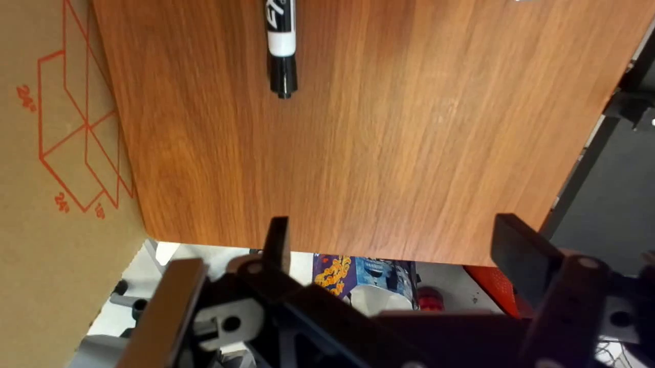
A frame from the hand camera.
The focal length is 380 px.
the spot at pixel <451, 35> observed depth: 23.2 centimeters
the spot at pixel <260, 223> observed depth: 32.6 centimeters
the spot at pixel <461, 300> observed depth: 156.1 centimeters
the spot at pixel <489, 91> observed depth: 25.2 centimeters
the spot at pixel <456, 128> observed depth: 26.8 centimeters
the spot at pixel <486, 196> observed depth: 30.2 centimeters
